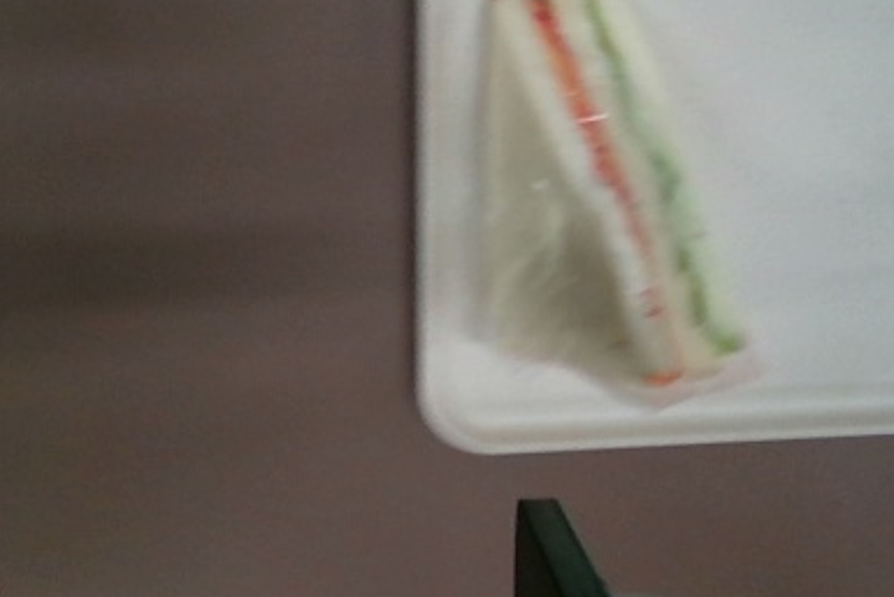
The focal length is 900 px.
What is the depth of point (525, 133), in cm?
35.2
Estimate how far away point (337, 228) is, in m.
0.363
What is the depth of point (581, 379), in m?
0.391
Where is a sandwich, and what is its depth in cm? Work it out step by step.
Location: (604, 286)
Opposite edges: (486, 221), (678, 158)
Span in the image = √((678 - 486)² + (221 - 158)²) = 202 px
Real span ≈ 7.9 cm
Distance from the camera = focal length · real span / span in the image = 900 · 7.9 / 202 = 35.2 cm
